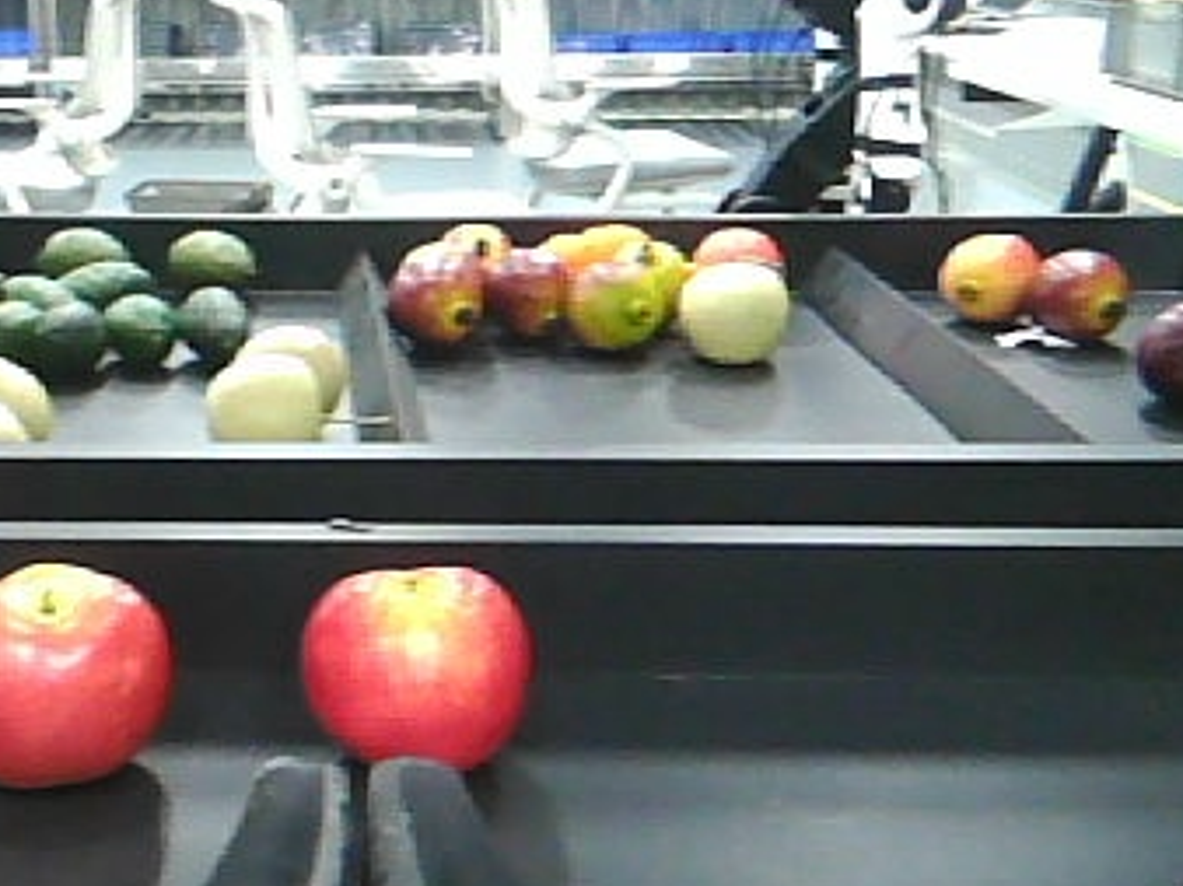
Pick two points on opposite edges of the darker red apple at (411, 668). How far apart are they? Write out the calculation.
Real span ≈ 9.7 cm
Endpoints: (302, 668), (530, 668)
Span in the image = 530 - 302 = 228 px
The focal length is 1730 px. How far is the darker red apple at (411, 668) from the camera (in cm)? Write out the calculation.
Distance = focal length · real span / span in the image = 1730 · 9.7 / 228 = 73.6 cm
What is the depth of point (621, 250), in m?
1.444
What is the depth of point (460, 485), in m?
0.936
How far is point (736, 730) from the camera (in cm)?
79.2
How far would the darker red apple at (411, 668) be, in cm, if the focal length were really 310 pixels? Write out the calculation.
Distance = focal length · real span / span in the image = 310 · 9.7 / 228 = 13.2 cm
